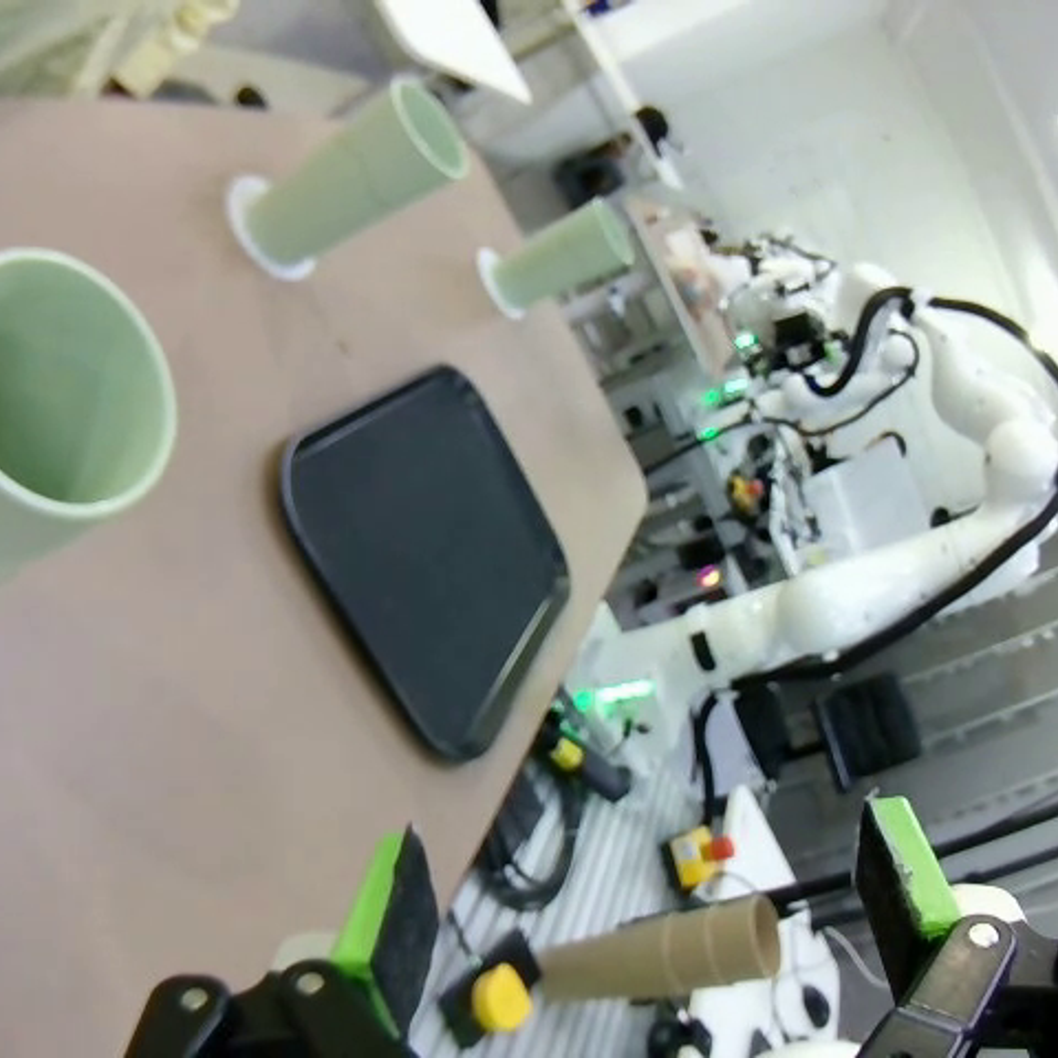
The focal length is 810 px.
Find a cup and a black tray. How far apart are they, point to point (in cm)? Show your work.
Cup: at (29, 428), depth ≈ 24.3 cm
Black tray: at (426, 541), depth ≈ 62.9 cm
Offset across the image ≈ 8.7 cm
Depth offset = 62.9 − 24.3 = 38.6 cm
Total distance = √(offset across the image² + depth offset²) = √(8.7² + 38.6²) = 39.6 cm
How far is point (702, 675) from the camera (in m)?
1.102
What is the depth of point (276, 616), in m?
0.457
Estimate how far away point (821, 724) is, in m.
3.840
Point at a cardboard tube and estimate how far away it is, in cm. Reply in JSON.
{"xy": [662, 957], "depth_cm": 71.9}
